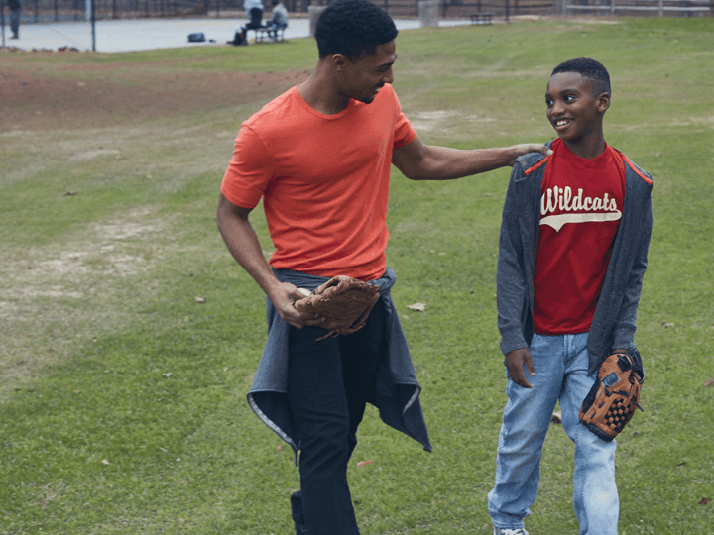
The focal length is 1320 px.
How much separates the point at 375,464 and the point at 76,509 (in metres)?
1.18

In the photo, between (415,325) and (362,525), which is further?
(415,325)

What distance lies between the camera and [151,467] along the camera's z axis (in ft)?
19.0

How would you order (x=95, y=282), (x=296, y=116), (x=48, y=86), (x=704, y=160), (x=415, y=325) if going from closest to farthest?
(x=296, y=116), (x=415, y=325), (x=95, y=282), (x=704, y=160), (x=48, y=86)

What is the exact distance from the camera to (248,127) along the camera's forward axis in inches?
158

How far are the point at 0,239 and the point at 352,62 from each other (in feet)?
24.3

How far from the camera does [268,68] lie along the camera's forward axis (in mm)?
26640

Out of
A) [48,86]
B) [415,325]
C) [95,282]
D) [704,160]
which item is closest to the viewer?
[415,325]

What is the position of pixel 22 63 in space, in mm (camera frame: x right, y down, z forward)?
(-6535, -4045, 27870)

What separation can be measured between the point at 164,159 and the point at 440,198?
13.5ft

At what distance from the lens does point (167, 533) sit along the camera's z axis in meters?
5.10

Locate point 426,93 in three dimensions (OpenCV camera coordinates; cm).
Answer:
(109, -276, 2111)

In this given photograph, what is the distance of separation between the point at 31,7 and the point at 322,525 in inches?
2025

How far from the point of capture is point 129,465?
5844 mm

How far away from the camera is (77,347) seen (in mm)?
7729

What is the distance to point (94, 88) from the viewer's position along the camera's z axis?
22593 millimetres

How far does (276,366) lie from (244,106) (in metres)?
15.7

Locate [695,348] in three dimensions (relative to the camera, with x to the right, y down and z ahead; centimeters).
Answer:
(184, 45, 711)

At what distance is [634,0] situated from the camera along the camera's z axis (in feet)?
152

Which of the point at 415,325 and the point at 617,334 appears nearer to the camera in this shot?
the point at 617,334

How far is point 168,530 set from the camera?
513cm

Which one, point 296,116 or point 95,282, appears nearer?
point 296,116

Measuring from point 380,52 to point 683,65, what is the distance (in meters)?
22.2
